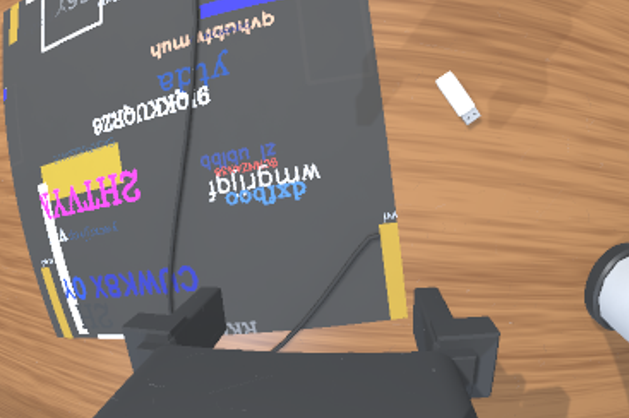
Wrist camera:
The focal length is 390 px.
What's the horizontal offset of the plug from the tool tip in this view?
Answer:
Right by 97 millimeters
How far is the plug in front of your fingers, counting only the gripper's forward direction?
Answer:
147 millimeters
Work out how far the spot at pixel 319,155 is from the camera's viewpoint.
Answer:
307 millimeters
